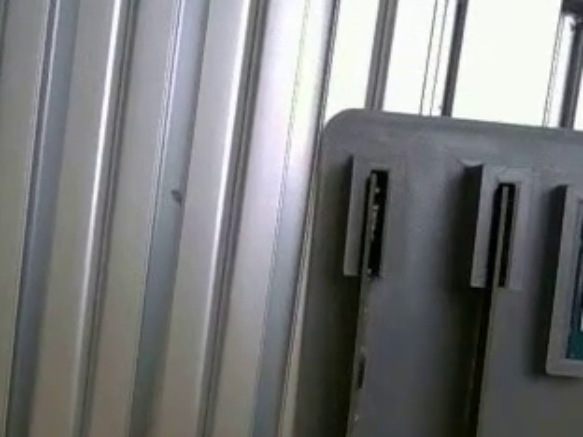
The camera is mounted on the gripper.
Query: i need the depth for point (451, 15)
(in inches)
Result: ~9.4 in
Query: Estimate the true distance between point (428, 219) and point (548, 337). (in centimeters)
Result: ~5.1 cm
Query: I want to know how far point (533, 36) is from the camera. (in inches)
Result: ~9.3 in
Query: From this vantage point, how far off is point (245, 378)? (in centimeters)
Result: ~23.9 cm
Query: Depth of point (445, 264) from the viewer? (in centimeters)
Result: ~22.7 cm
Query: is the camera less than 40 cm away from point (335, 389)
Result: Yes
